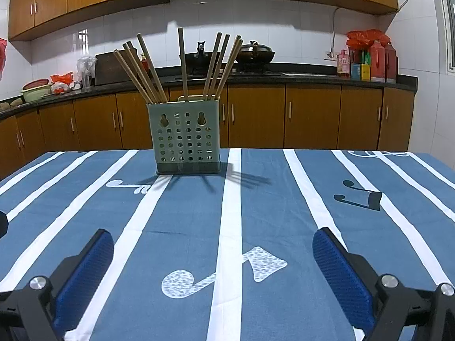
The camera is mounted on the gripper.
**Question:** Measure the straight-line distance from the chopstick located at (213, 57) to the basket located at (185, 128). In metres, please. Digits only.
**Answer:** 0.140

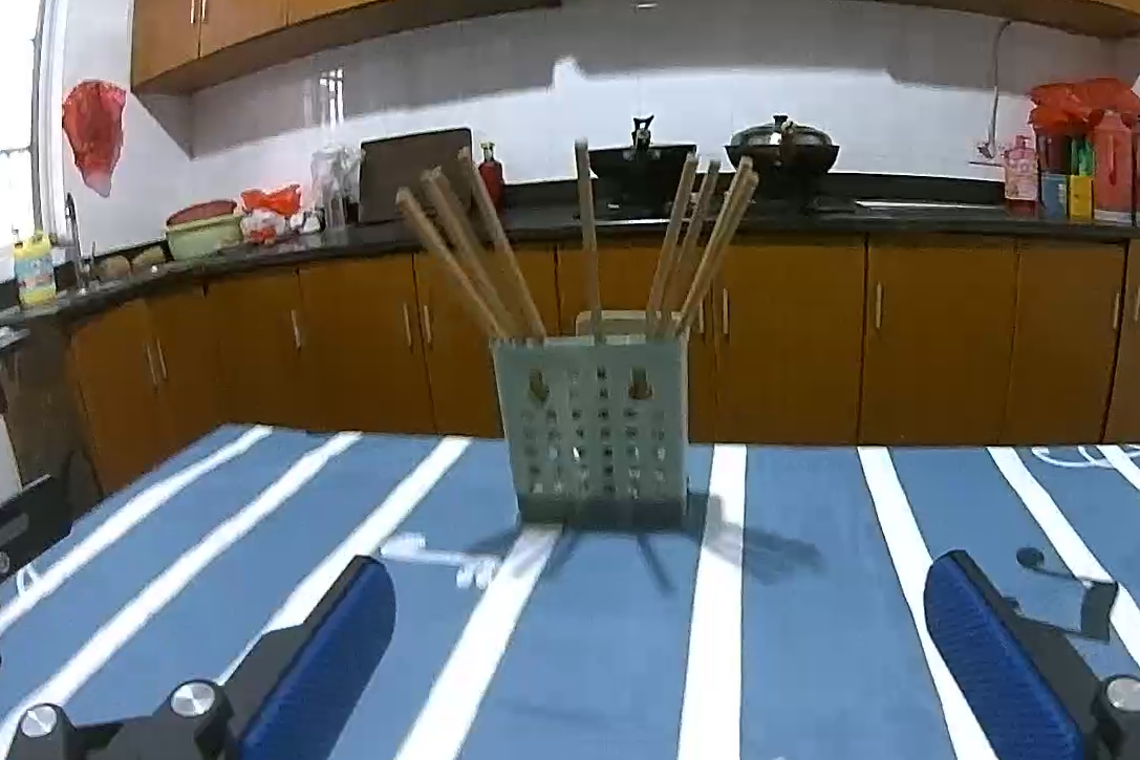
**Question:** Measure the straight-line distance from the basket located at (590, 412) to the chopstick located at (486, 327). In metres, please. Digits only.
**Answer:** 0.090

